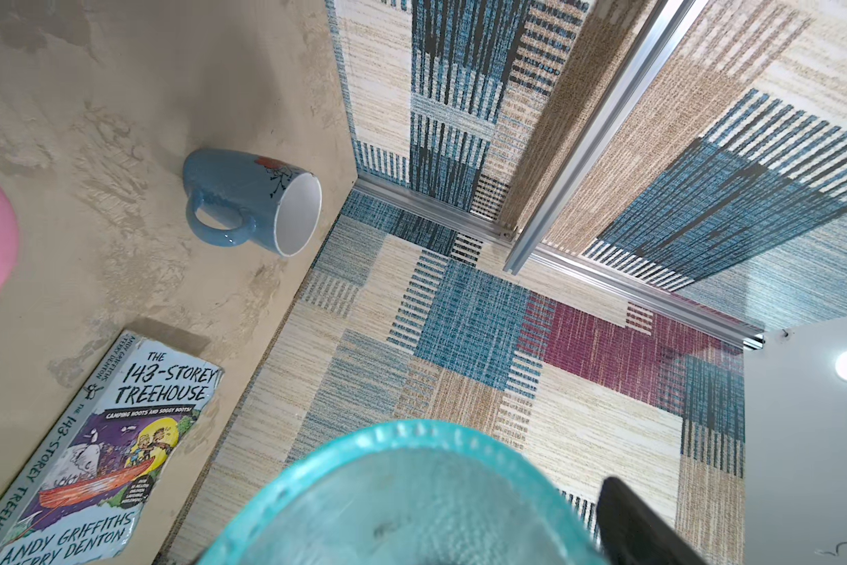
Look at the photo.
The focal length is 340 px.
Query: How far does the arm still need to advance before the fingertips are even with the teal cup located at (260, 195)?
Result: 9.7 inches.
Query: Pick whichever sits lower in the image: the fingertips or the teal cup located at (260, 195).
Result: The fingertips.
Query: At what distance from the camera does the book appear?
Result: 11.6 inches.
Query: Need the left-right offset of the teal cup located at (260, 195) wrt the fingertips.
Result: Left: 6.7 inches.
